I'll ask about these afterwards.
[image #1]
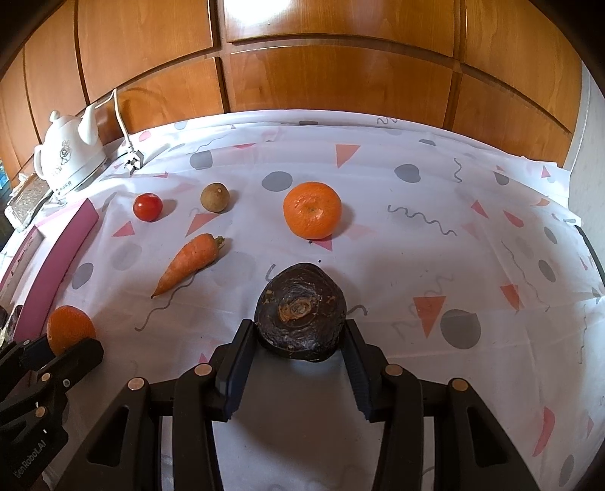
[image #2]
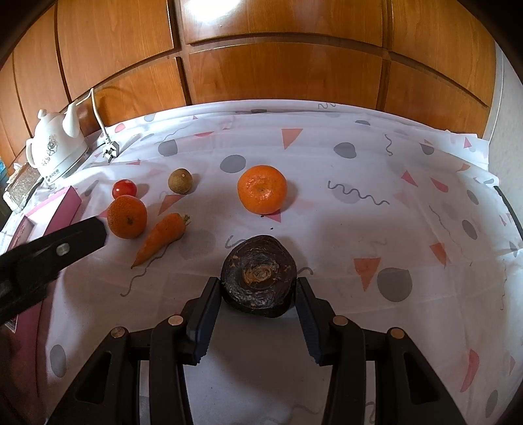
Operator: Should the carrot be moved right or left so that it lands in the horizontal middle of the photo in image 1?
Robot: right
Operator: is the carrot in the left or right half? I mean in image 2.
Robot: left
